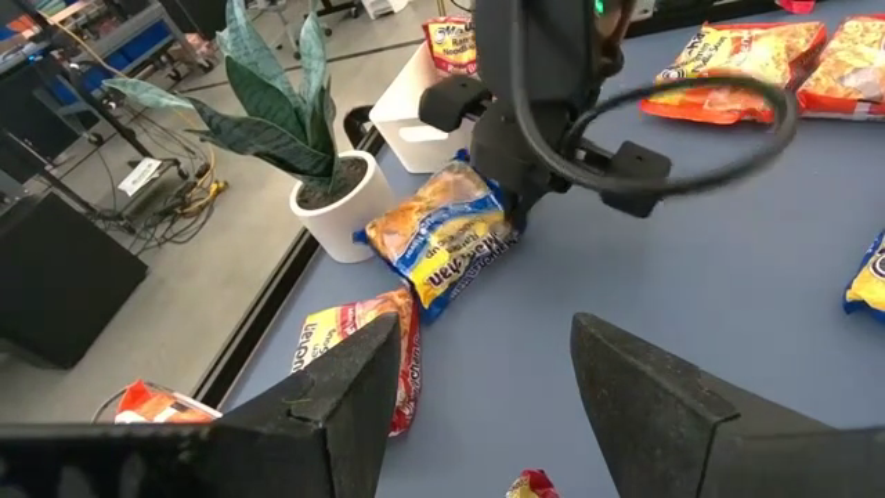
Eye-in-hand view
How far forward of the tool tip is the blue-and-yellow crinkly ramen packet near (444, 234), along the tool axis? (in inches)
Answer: 11.4 inches
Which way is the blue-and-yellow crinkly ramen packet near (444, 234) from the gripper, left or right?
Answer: Left
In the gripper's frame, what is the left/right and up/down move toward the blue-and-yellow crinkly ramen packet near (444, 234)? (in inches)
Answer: Left 0.5 inches; down 2.6 inches
